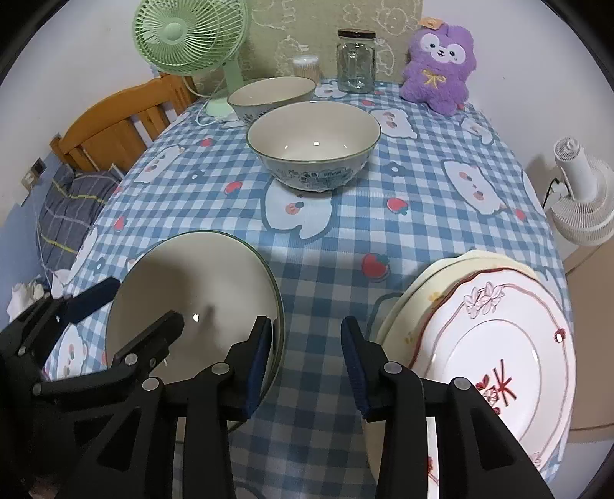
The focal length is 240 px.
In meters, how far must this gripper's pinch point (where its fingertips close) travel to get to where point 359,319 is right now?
0.064

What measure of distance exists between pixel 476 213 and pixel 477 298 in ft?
0.473

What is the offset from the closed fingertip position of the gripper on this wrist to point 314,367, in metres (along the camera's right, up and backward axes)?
(0.006, -0.040, -0.034)

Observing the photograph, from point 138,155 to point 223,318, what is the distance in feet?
2.914

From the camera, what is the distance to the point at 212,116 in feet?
1.253

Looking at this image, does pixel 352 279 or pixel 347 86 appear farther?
pixel 347 86

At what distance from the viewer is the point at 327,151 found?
9.35 inches

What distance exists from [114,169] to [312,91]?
3.026 ft

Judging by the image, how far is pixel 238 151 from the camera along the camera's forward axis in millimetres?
299

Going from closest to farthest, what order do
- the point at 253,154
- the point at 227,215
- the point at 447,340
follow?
1. the point at 447,340
2. the point at 227,215
3. the point at 253,154

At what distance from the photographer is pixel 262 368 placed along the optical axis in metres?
0.089

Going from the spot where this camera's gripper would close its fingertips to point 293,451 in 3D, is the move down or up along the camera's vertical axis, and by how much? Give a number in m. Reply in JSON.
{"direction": "down", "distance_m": 0.101}

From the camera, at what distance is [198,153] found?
0.312 metres

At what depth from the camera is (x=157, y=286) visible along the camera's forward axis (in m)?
0.145

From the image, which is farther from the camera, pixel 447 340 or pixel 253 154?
pixel 253 154

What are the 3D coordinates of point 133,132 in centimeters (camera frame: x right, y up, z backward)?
(-60.3, 46.2, -56.9)

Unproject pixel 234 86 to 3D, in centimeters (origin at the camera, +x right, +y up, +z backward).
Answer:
(-14.5, 36.4, -36.8)

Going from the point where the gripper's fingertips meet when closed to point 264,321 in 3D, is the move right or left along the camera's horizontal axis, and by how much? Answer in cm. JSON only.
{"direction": "left", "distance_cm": 2.0}

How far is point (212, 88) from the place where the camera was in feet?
1.533

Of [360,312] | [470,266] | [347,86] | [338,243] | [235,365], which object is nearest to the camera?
[235,365]

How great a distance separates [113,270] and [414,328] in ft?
1.060

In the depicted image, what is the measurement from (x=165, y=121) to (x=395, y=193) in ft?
2.346

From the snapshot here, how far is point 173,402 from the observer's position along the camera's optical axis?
61mm

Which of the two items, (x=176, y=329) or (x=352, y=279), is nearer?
(x=176, y=329)

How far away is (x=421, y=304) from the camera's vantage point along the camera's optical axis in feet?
0.446

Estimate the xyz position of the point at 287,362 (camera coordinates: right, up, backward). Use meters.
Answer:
(-0.013, -0.074, -0.167)

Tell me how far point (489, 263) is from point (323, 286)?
138 millimetres
